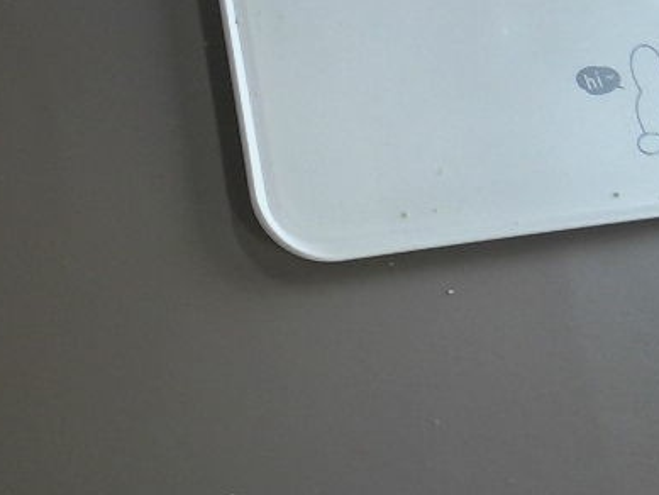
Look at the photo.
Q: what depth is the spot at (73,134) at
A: 32.5 cm
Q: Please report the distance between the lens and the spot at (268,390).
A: 33.2 cm
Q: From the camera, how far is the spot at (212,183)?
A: 34.2 cm
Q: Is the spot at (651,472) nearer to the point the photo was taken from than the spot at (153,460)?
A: nope
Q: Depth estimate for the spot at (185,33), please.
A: 35.2 cm
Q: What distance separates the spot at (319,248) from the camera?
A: 34.9 cm
